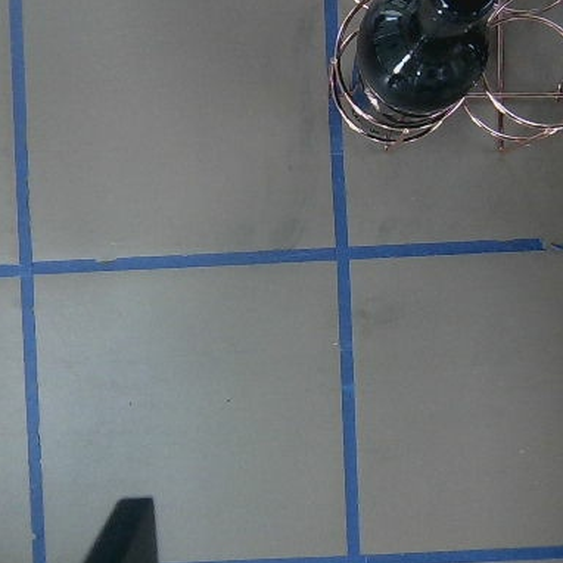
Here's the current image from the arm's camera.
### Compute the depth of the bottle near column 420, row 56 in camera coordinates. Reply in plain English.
Depth: 336 mm.

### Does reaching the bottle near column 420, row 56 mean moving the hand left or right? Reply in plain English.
The answer is right.

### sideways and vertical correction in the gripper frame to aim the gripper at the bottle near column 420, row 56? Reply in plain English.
The gripper should go 43 mm to the right and 140 mm up.

